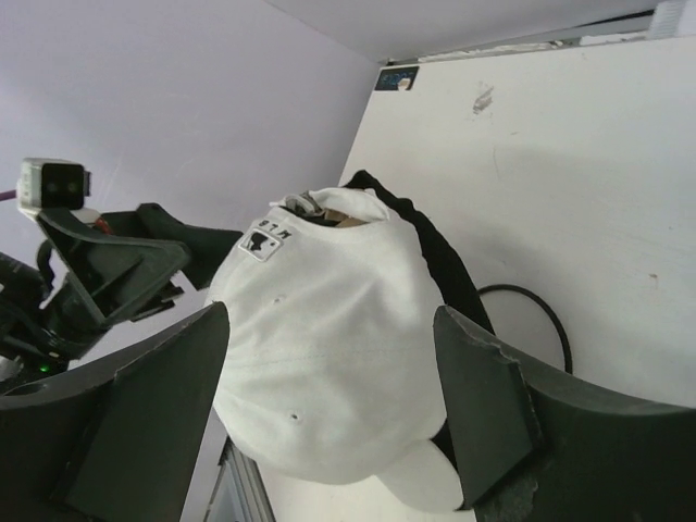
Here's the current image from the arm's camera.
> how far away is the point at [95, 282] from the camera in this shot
12.3 in.
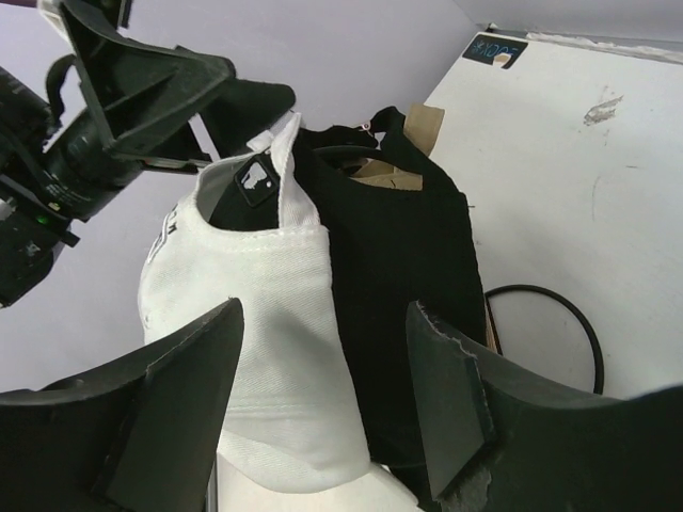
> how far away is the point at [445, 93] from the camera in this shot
22.0 in.
